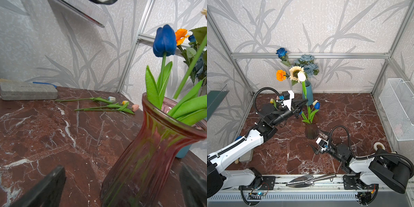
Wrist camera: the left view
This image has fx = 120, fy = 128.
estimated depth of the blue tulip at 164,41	17 centimetres
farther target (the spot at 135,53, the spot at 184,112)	The spot at 135,53
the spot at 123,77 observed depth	89 centimetres
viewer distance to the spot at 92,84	82 centimetres
